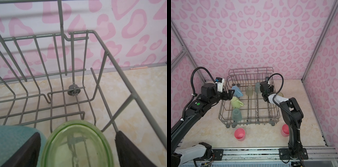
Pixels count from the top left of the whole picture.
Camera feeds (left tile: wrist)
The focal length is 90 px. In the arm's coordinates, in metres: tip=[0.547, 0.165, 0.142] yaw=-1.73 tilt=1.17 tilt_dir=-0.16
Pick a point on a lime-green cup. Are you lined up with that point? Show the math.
Lime-green cup: pixel (77, 147)
Going straight down, the gripper lands at: (76, 137)
Offset right in the picture ≈ 0.001 m
Offset up in the picture ≈ -0.008 m
Picture right, in the arm's axes = (cos(yaw), sin(yaw)) = (cos(-1.73), sin(-1.73)) = (-0.159, -0.987)
Picture up, in the arm's axes = (-sin(yaw), cos(yaw)) = (0.987, -0.159)
Move = offset right × picture right + offset up × picture up = 0.001 × (-0.159, -0.987) + (-0.008) × (0.987, -0.159) = (-0.008, 0.000) m
Goal = tip + move = (0.547, 0.165) + (-0.008, 0.000) = (0.539, 0.165) m
Length of the move = √((-0.008)² + 0.000²) = 0.008 m
Lined up (within 0.02 m)? 0.008 < 0.02, so yes
